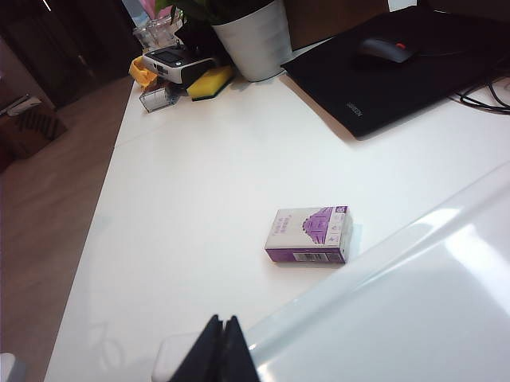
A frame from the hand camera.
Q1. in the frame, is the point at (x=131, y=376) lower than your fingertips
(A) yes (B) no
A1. A

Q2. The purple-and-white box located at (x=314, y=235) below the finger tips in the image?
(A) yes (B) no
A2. B

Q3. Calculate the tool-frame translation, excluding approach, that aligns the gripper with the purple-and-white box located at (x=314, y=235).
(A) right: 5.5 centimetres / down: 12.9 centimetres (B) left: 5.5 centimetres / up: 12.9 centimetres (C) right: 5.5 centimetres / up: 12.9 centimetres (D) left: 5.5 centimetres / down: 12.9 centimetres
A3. A

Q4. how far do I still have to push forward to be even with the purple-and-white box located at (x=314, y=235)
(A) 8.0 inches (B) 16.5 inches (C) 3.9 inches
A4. A

